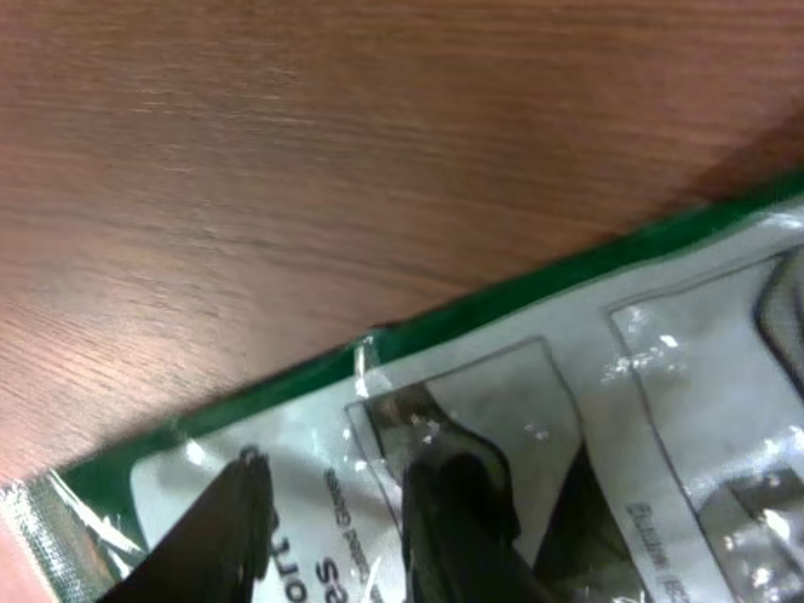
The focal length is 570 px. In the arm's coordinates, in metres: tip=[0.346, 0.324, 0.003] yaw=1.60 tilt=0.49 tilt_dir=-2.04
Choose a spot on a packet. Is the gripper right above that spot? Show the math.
Packet: at (652, 379)
Spot straight below the gripper: (342, 473)
Gap right in the image: about 0.047 m
Gap up in the image: about 0.025 m
Image right, in the arm's axes = (cos(yaw), sin(yaw)) = (cos(1.60), sin(1.60)) = (-0.029, 1.000)
Image up, in the arm's axes = (-sin(yaw), cos(yaw)) = (-1.000, -0.029)
Move = gap right * image right + gap up * image up = 0.047 * (-0.029, 1.000) + 0.025 * (-1.000, -0.029) = (-0.026, 0.046) m
New position = tip + move = (0.346, 0.324) + (-0.026, 0.046) = (0.320, 0.370) m
Length of the move = sqrt((-0.026)^2 + 0.046^2) = 0.053 m
Lined up (within 0.02 m)? 0.053 >= 0.02, so no
